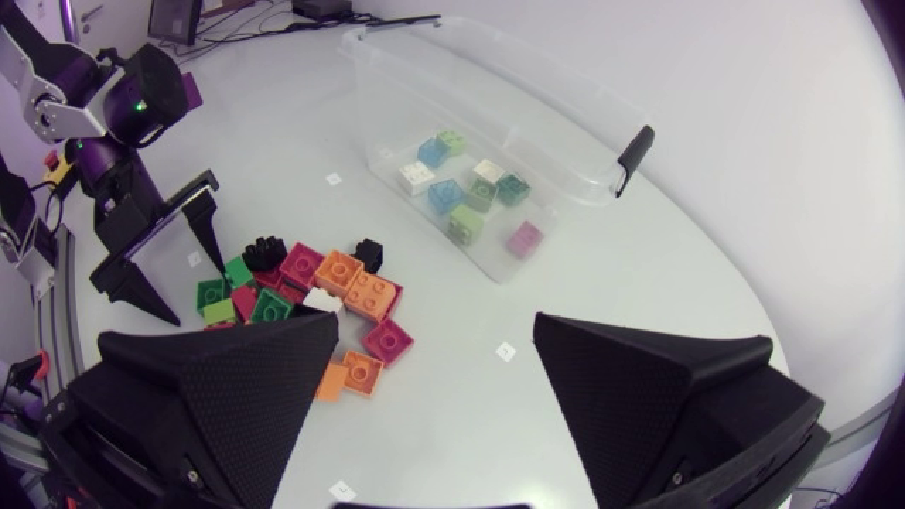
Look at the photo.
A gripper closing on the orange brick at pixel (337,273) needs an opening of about 32mm.
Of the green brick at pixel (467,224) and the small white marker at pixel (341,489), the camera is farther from the green brick.
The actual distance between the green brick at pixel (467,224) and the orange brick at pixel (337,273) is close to 129mm.
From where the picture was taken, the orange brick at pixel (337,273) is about 268mm away.
